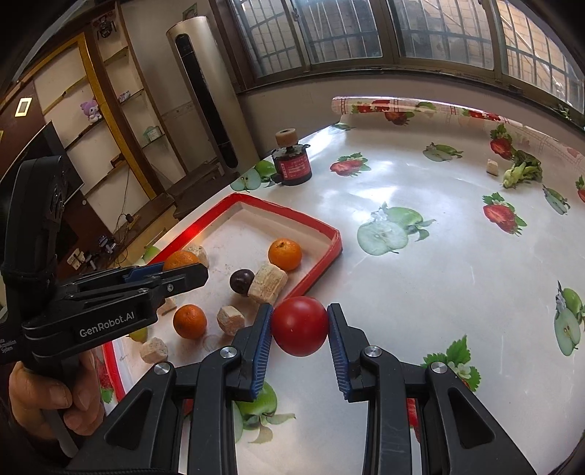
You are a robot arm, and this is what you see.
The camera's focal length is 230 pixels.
distance from camera to the spot at pixel (229, 105) (m) = 1.5
depth to the spot at pixel (166, 205) (m) = 1.5
the spot at pixel (255, 126) observed depth (m) = 1.9
direct distance the spot at pixel (166, 205)–the spot at pixel (262, 292) (m) = 1.7
